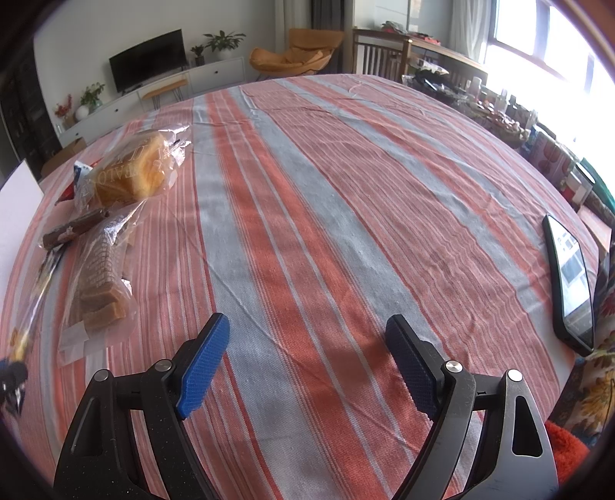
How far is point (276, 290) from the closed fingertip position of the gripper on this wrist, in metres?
0.023

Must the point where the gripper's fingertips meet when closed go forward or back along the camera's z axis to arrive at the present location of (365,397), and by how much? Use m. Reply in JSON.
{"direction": "back", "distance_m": 0.035}

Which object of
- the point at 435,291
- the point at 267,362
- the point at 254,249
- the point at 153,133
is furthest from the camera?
the point at 153,133

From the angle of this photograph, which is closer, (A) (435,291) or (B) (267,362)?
(B) (267,362)

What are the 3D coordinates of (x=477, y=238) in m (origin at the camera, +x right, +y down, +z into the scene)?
(0.137, -0.012, 0.151)

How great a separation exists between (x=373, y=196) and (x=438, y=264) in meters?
0.073

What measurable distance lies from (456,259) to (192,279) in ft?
0.569

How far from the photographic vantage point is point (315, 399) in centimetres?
9.5

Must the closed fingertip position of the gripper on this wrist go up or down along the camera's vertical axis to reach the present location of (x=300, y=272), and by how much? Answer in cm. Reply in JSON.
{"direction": "up", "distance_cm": 2.6}

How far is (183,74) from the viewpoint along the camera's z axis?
65.54 inches

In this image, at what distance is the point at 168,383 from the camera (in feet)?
0.200

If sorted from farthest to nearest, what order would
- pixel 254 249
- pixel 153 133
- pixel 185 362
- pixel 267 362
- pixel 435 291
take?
pixel 153 133 → pixel 254 249 → pixel 435 291 → pixel 267 362 → pixel 185 362

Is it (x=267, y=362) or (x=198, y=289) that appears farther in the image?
(x=198, y=289)

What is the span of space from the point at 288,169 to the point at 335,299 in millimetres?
127

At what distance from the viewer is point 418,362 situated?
73 mm

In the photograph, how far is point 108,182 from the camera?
0.151 metres

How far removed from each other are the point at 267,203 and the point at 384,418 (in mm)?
157

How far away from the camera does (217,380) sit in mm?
99

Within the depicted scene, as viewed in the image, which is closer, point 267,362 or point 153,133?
point 267,362

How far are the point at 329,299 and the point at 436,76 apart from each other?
925mm

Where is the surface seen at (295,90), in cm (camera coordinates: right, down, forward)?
(-1.8, -30.7, 37.1)

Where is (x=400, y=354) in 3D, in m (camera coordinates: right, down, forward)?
(0.042, 0.044, 0.091)

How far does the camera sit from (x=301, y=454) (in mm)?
78

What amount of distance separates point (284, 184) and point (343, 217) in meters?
0.058

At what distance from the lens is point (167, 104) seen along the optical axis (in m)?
1.809

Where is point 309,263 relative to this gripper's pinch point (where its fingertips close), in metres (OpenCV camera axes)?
(0.002, -0.031, 0.011)

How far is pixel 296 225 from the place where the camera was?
0.158 m
